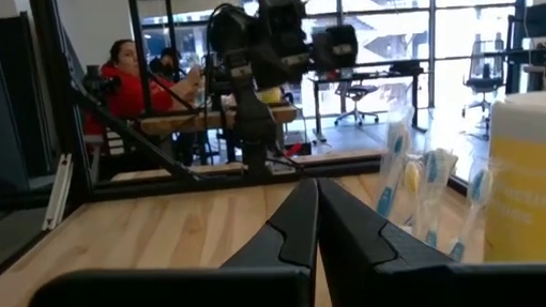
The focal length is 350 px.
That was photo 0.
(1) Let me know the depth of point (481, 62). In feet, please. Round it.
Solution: 14 ft
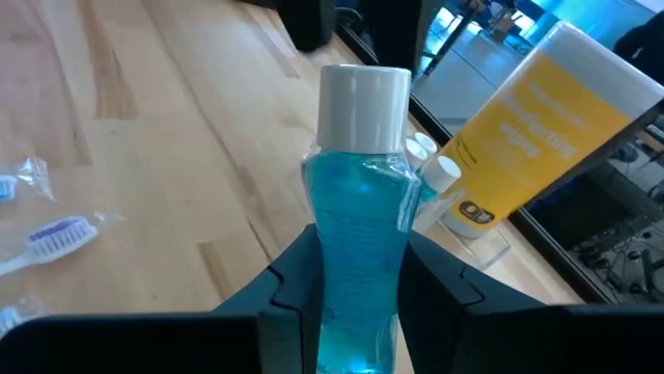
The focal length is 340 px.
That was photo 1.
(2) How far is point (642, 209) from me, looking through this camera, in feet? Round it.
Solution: 6 ft
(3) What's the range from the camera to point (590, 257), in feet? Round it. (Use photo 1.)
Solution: 7 ft
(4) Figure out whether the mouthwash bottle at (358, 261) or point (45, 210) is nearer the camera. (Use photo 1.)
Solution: The mouthwash bottle at (358, 261)
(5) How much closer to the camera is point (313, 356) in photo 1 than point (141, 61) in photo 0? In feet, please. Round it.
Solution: 6 ft
